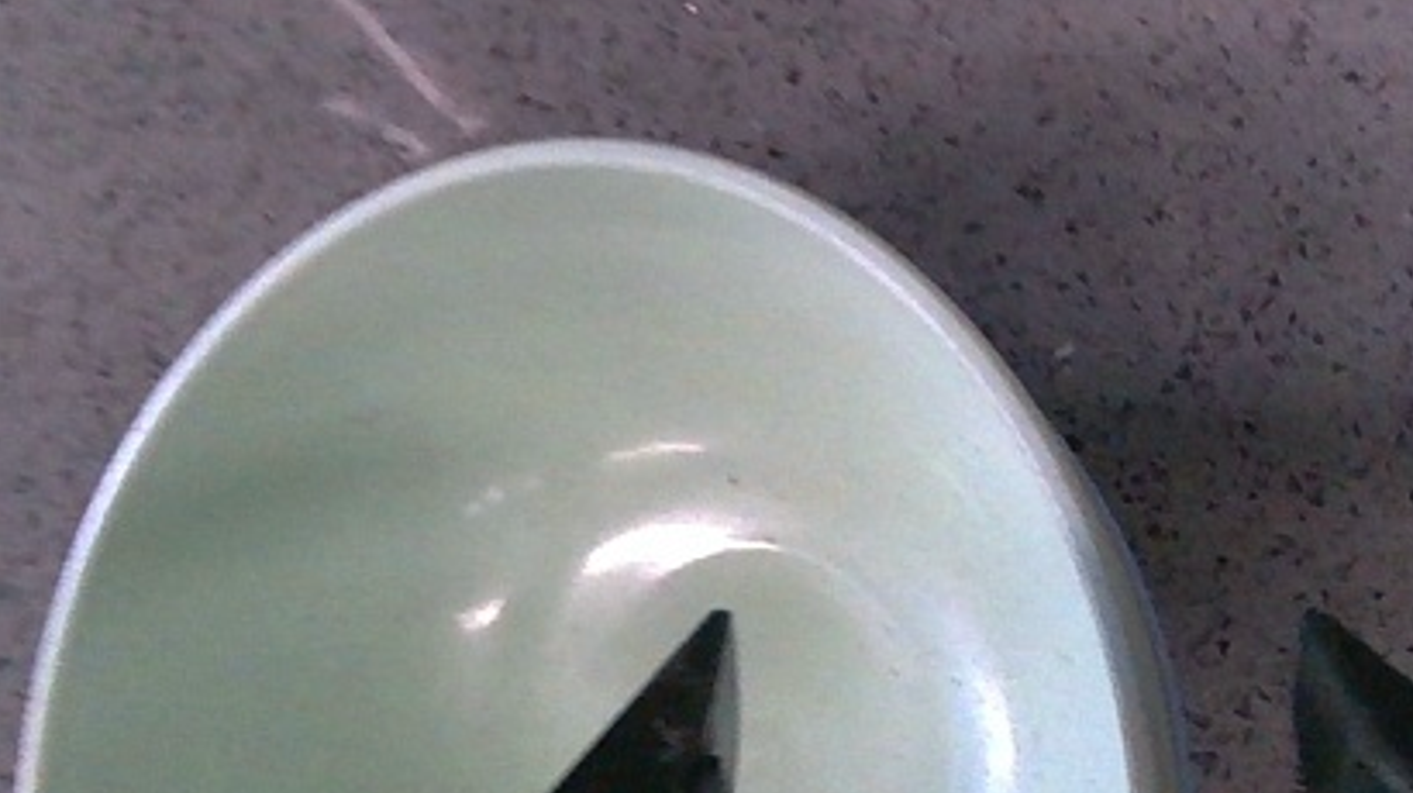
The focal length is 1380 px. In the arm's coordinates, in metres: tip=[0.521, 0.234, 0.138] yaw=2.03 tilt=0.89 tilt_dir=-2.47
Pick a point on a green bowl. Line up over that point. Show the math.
Green bowl: pixel (573, 394)
Spot straight below the gripper: (1110, 735)
Error right in the picture ≈ -0.066 m
Error up in the picture ≈ 0.042 m
Picture right, in the arm's axes = (cos(yaw), sin(yaw)) = (cos(2.03), sin(2.03)) = (-0.443, 0.896)
Picture up, in the arm's axes = (-sin(yaw), cos(yaw)) = (-0.896, -0.443)
Move = error right × picture right + error up × picture up = -0.066 × (-0.443, 0.896) + 0.042 × (-0.896, -0.443) = (-0.008, -0.078) m
New position = tip + move = (0.521, 0.234) + (-0.008, -0.078) = (0.513, 0.156) m
Length of the move = √((-0.008)² + (-0.078)²) = 0.078 m
Lined up already (within 0.02 m)? 0.078 ≥ 0.02, so no
